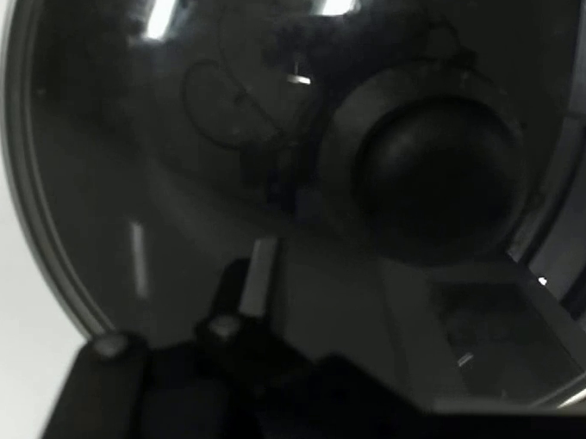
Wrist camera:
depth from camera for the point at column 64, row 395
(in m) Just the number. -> 0.100
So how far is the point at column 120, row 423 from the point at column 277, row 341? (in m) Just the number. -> 0.030
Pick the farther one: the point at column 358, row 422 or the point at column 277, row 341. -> point at column 277, row 341
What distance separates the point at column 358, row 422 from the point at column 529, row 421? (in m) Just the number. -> 0.028
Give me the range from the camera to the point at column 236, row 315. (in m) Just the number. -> 0.120
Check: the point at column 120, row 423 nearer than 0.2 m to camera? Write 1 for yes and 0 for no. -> 1
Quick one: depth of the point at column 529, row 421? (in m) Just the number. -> 0.094
